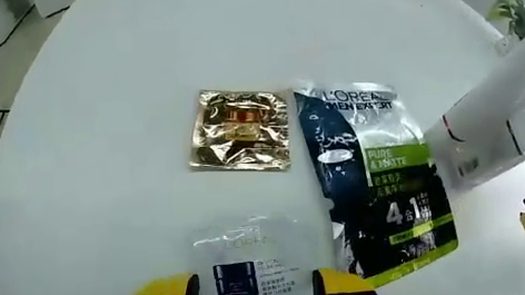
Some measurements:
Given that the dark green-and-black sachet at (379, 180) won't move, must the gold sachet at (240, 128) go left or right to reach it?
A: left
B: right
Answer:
B
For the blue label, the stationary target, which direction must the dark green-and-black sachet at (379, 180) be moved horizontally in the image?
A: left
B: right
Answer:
A
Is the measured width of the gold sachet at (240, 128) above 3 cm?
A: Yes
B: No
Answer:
A
